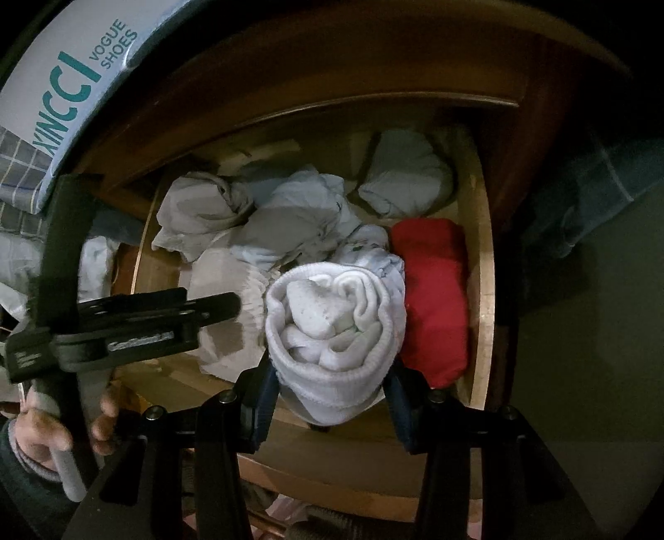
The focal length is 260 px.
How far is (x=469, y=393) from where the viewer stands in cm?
12.9

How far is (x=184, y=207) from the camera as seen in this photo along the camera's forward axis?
19.8cm

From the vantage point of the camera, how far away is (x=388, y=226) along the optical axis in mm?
232

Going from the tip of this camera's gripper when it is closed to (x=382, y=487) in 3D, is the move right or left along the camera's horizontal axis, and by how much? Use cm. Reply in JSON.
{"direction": "right", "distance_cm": 2.0}

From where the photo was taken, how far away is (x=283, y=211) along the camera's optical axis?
0.212m

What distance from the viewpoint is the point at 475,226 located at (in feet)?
0.512

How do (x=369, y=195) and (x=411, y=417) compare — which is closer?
(x=411, y=417)

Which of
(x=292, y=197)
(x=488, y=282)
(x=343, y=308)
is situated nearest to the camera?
(x=343, y=308)

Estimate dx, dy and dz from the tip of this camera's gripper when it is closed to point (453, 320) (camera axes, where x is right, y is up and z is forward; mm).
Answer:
(77, 12, 22)

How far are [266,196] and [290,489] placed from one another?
239 millimetres

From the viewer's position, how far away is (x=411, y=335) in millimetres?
159

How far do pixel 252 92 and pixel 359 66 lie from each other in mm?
55

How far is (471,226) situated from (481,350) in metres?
0.090

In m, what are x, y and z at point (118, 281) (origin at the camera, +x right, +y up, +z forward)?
(-0.908, 0.003, 0.805)

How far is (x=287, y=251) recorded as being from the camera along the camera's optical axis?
0.697 feet

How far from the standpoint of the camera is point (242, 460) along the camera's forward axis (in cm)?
9.5

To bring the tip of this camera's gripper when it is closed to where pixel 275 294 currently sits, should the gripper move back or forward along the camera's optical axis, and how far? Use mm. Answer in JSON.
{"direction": "back", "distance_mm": 28}

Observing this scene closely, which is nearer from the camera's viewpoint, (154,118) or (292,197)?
(154,118)

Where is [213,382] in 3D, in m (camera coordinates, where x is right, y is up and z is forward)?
(-0.104, -0.087, 0.194)

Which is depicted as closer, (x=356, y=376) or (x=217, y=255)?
(x=356, y=376)

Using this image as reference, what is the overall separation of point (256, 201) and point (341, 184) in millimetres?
89

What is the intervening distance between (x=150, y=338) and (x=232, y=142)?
281 mm

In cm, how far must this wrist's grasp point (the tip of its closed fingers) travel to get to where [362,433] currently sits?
6.1

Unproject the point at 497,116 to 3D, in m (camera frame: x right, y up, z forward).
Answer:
(0.104, 0.104, 0.110)

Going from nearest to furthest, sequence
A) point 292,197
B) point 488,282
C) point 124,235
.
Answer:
1. point 488,282
2. point 292,197
3. point 124,235

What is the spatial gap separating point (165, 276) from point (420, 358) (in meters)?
0.315

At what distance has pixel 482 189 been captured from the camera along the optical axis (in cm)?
15.1
